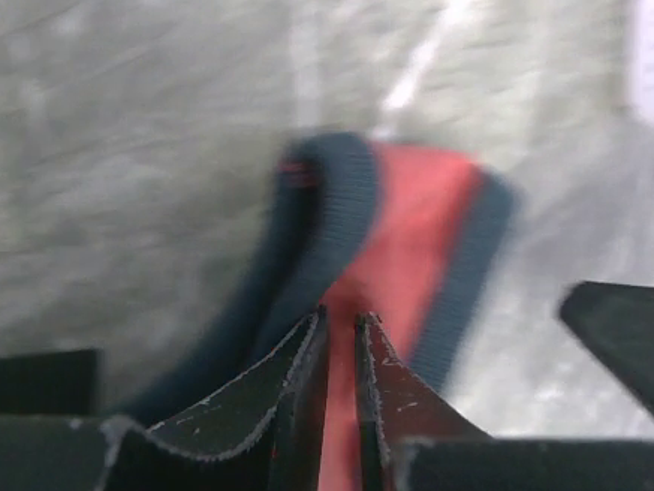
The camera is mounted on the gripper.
Q: Looking at this photo, is the point at (409, 430) farther from the camera than the point at (160, 145)?
A: no
Q: Quick check: how far is the point at (517, 177) from the point at (409, 430) (inches)? Round it. Leave out the unit.
A: 7
Q: Give the depth of the point at (517, 177) relative to the camera. In inches, please. Round it. Leave out the unit.
A: 9
Q: Camera distance of the point at (285, 63) (inches)? Round it. Leave out the unit.
A: 6
Q: Looking at this photo, what's the depth of the point at (385, 234) (inches)? Round it. Leave out the unit.
A: 6
Q: What distance separates the point at (385, 234) from the point at (285, 63) (inches)? Round it. Leave out the unit.
A: 2
